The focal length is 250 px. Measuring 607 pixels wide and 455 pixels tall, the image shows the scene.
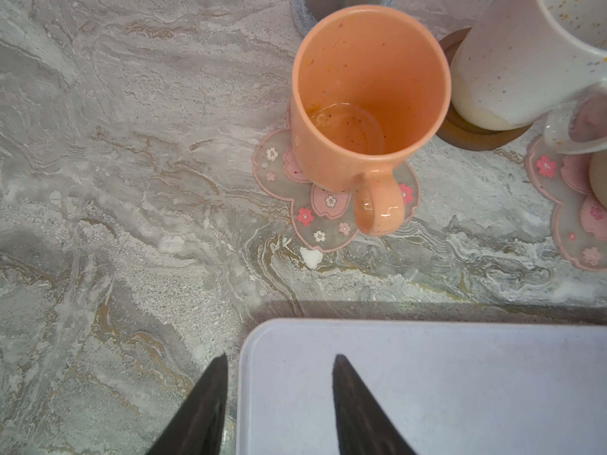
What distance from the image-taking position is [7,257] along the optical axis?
21.6 centimetres

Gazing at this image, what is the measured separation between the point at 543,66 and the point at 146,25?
0.337 meters

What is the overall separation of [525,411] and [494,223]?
144mm

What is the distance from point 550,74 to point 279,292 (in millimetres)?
231

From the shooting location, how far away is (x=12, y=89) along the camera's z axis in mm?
234

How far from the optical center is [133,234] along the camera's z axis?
22.5 centimetres

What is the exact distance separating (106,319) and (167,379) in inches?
2.95

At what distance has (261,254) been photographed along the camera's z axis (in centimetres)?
23.0

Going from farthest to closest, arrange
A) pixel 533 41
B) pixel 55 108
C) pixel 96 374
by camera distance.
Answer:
pixel 55 108 → pixel 96 374 → pixel 533 41

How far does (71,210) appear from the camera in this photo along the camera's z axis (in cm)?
22.4

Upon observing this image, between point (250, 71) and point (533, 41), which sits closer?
point (533, 41)

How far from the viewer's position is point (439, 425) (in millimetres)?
220

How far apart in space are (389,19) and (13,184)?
350 millimetres

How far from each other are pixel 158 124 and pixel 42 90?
130 mm

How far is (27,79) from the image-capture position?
0.774 ft

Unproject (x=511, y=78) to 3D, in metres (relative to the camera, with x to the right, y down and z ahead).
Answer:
(0.138, -0.094, 0.183)

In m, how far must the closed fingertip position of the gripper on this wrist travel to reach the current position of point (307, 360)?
0.137

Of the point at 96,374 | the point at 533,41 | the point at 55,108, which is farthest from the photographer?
the point at 55,108

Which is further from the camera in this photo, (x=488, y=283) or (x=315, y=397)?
(x=488, y=283)

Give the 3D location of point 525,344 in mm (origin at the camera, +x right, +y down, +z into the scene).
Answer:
(182, 90, 231)

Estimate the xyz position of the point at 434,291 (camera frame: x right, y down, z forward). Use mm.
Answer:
(113, 52, 235)

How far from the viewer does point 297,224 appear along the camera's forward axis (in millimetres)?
235

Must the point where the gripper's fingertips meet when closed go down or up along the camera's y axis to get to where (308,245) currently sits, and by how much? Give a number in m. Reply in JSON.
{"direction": "up", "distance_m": 0.034}

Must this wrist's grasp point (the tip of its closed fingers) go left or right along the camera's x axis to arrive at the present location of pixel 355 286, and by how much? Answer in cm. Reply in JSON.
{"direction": "right", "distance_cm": 5.4}

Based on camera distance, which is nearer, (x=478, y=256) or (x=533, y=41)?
(x=533, y=41)

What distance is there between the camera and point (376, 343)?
224 mm

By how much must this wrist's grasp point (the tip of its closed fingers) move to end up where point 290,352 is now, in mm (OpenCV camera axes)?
(-3, 50, 124)
